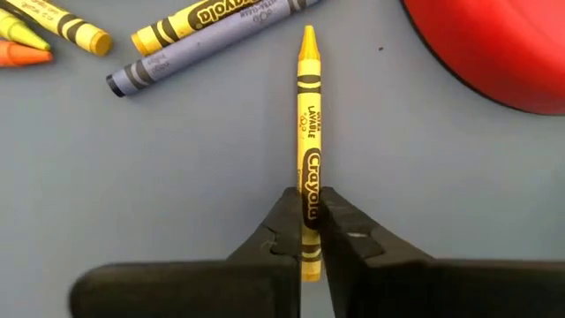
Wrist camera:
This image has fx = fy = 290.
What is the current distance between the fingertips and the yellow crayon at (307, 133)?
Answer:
about 30 mm
